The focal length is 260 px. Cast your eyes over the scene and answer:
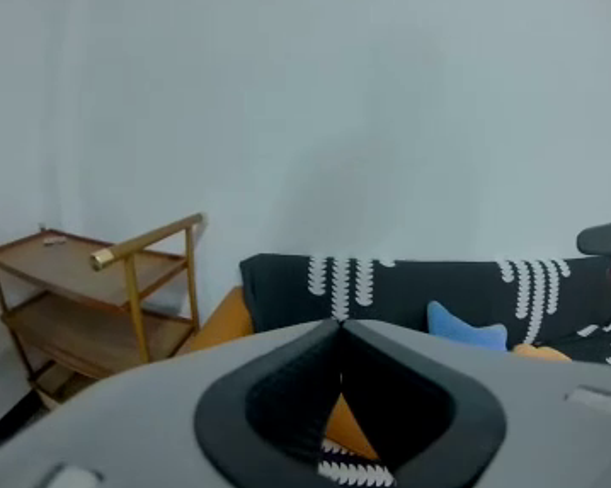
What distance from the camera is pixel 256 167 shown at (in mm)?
718

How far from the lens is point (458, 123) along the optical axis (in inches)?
24.40

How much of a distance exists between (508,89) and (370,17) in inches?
19.21

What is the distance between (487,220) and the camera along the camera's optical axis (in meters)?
0.730

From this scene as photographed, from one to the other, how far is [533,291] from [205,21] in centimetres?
141.1

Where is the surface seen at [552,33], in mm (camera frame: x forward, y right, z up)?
(438, 823, 679)

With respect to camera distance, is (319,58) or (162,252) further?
(162,252)

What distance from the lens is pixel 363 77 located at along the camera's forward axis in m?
0.599

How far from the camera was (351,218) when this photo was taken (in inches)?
30.06

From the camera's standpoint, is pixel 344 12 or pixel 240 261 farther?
pixel 240 261

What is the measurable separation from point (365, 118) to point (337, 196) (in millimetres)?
241

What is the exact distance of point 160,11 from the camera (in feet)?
1.804

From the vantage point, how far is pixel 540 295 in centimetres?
72.6

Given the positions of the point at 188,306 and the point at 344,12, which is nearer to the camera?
the point at 344,12

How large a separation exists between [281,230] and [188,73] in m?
0.547

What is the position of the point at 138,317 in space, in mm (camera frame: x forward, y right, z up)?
(533, -365, -170)

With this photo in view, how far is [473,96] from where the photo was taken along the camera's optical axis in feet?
1.904

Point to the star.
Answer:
(465, 327)
